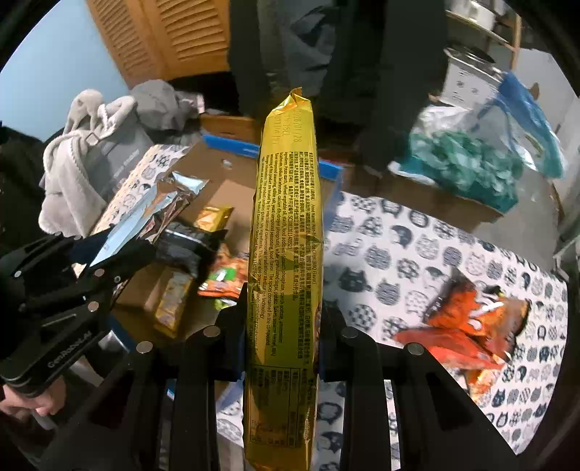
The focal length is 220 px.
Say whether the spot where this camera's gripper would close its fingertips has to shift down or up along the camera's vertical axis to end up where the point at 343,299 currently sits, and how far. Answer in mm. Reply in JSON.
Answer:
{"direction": "down", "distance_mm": 47}

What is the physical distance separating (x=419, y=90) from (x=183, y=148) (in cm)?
52.8

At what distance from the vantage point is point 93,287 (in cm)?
8.8

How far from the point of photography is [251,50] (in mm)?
412

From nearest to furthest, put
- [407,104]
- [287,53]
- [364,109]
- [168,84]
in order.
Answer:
[407,104] → [287,53] → [364,109] → [168,84]

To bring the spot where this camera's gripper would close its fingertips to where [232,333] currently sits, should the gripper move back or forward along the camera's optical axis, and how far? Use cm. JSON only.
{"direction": "back", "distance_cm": 5.1}

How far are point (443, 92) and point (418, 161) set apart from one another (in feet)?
1.111

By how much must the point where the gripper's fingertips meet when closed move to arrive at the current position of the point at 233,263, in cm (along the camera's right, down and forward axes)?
(-4.8, -0.8, 8.5)

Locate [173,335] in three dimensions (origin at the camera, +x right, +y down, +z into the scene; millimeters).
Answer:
(-152, 144, 268)

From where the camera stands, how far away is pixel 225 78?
27.72 inches

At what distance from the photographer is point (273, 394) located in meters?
0.071

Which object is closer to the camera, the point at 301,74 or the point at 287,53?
the point at 287,53

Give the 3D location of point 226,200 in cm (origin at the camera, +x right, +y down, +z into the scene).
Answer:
(-9.7, -6.1, 38.7)

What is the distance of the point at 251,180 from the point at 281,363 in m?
0.325

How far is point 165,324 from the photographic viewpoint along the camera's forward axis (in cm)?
26.9

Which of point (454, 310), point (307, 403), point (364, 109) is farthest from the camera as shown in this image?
point (364, 109)

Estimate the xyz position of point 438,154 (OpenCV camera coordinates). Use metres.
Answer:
(0.322, -0.163, 0.354)

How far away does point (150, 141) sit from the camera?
0.516 m

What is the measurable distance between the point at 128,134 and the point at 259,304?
59.8 centimetres

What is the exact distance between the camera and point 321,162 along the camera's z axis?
0.817 feet

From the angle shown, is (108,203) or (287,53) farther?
(108,203)

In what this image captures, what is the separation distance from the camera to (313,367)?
0.241ft

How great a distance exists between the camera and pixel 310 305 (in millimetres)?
80

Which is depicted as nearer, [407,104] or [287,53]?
[407,104]

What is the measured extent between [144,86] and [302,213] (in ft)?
3.008

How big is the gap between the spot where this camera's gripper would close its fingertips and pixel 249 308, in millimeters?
47

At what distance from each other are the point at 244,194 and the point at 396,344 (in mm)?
339
